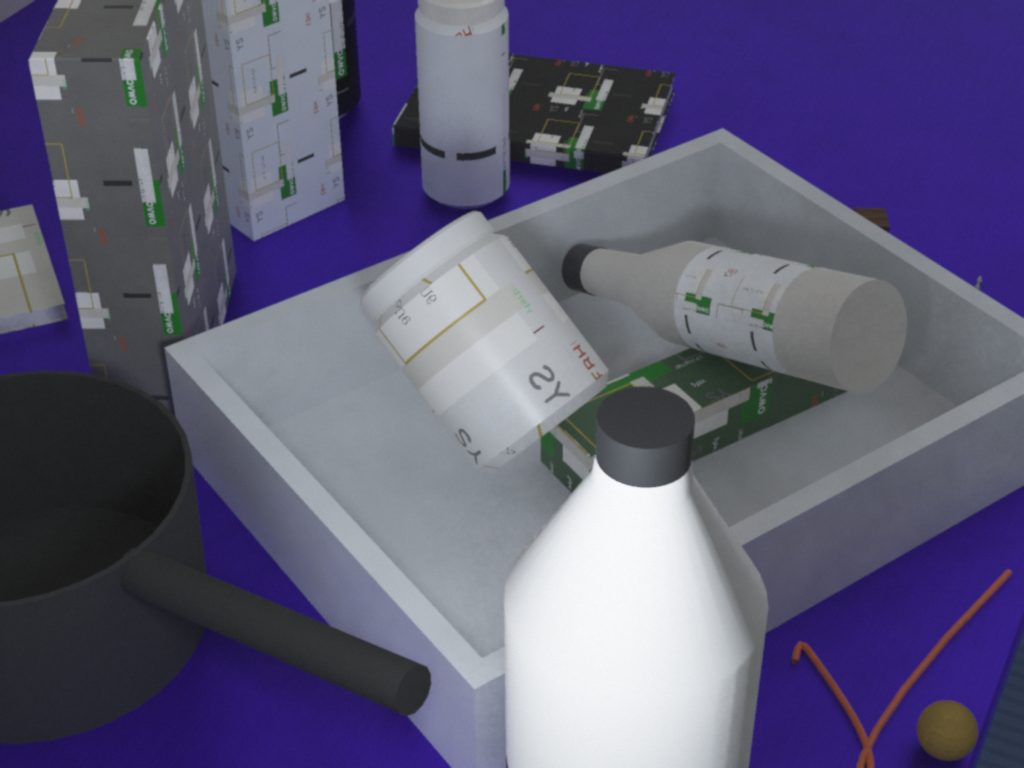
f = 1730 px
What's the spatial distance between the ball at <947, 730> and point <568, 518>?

~0.329 m.

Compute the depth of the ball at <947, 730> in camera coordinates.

~0.800 m.

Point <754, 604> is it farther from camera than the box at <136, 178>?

No.

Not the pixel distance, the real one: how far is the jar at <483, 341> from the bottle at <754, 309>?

~0.154 m.

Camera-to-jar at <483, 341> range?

~0.866 m.

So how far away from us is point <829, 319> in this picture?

~0.882 m.

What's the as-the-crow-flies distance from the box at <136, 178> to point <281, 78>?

~0.228 m.

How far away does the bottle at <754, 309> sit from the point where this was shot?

~0.921 m.

